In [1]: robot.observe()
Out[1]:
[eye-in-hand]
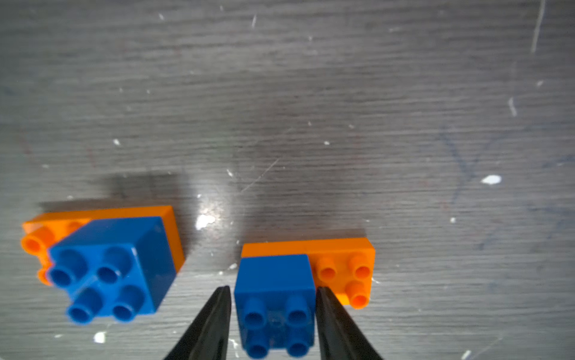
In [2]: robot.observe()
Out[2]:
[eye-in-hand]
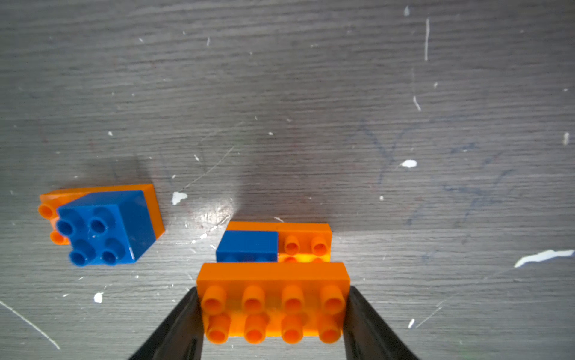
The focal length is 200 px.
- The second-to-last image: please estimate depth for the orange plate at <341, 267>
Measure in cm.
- 9.4cm
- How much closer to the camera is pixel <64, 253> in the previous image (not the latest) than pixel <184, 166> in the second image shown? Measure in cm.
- 4.5cm
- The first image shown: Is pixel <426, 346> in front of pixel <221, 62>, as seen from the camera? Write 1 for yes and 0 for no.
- 0
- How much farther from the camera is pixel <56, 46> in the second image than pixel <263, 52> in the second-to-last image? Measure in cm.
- 2.6cm
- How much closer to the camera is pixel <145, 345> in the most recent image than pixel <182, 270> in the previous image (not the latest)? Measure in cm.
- 4.4cm
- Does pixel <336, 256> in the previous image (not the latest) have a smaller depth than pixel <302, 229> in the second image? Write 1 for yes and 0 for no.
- 1
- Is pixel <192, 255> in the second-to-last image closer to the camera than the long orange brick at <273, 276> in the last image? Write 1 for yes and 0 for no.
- 0
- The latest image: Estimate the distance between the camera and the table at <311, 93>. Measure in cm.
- 10.1cm
